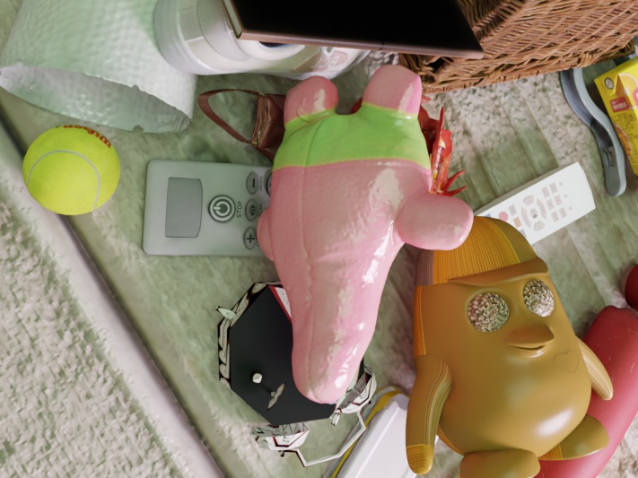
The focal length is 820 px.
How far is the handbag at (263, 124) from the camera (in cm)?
63.2
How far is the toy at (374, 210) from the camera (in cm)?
58.8
